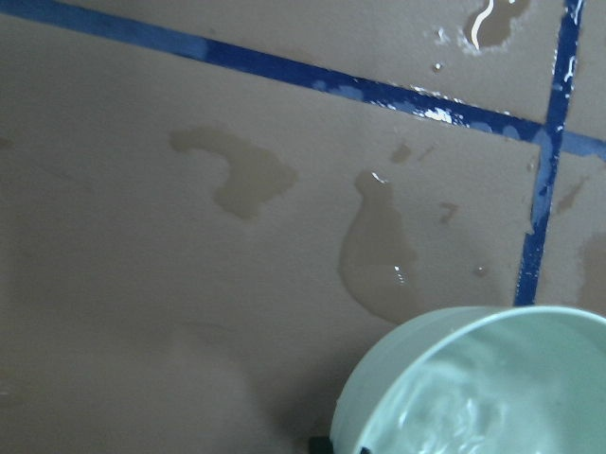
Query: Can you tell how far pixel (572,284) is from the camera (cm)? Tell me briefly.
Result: Pixel (572,284) sits about 20.5 centimeters away.
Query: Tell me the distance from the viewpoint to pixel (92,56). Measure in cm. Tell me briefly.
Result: It's 17.5 centimeters away.
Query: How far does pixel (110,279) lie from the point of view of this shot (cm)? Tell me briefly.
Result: Roughly 17.8 centimeters.
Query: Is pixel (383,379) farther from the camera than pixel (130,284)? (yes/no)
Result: no
